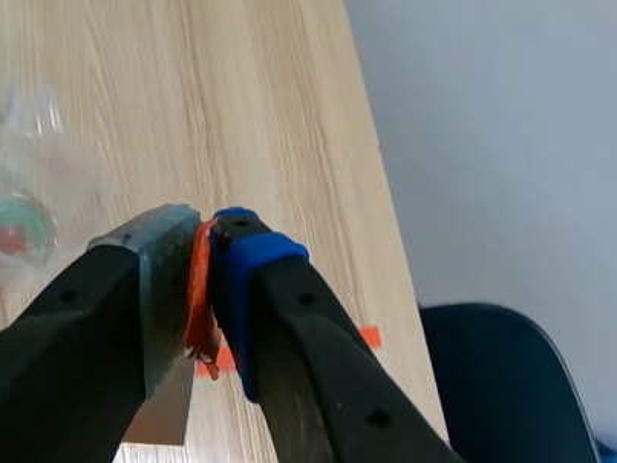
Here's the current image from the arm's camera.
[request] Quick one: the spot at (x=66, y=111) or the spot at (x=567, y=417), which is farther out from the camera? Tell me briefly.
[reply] That would be the spot at (x=567, y=417).
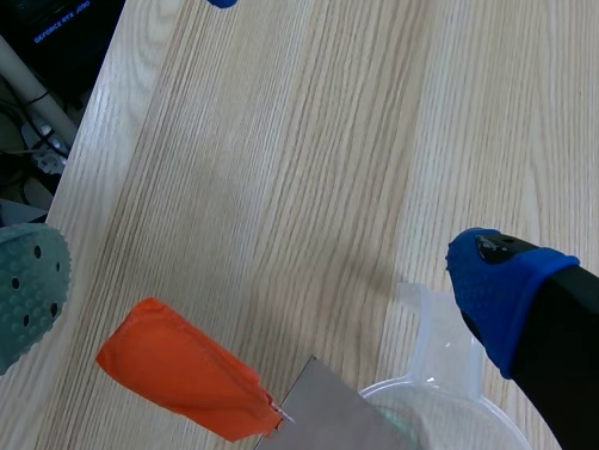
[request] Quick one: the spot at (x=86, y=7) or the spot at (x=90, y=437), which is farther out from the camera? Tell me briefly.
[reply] That would be the spot at (x=86, y=7).
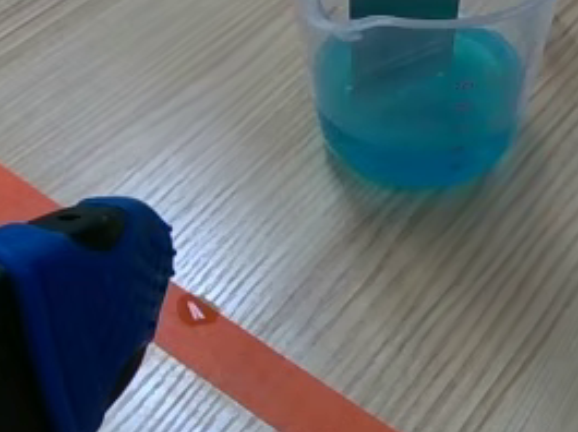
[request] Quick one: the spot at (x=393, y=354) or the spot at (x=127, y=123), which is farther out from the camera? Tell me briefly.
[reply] That would be the spot at (x=127, y=123).
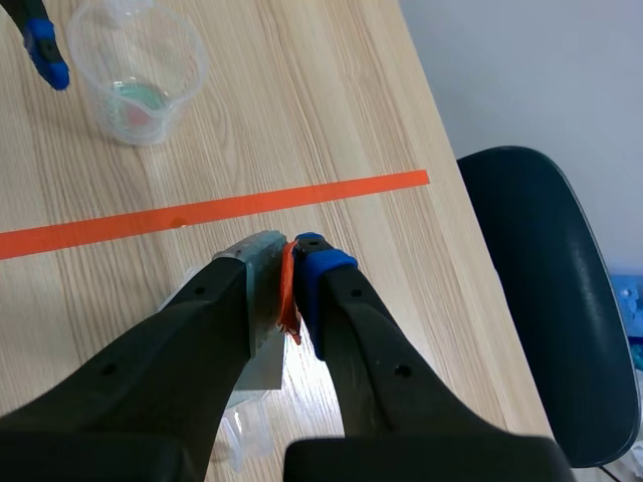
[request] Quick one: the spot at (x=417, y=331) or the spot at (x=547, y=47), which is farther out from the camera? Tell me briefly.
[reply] That would be the spot at (x=547, y=47).
